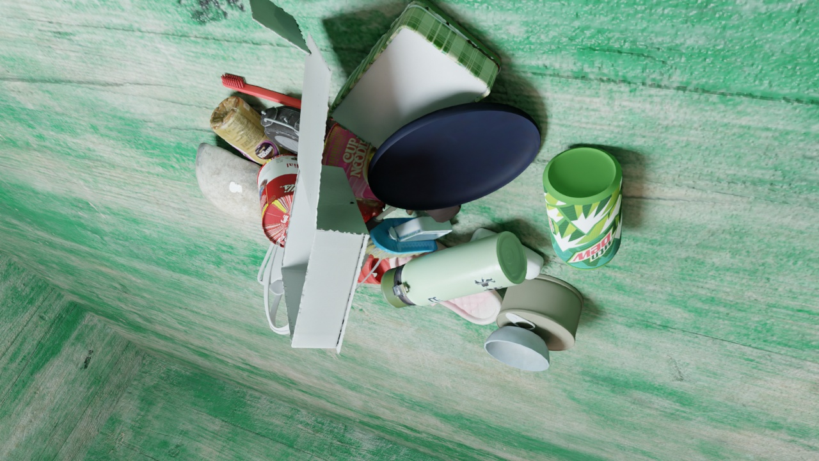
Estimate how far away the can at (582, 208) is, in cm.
68.2
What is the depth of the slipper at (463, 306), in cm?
98.4
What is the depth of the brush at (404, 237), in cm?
85.1
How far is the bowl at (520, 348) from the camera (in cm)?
94.5
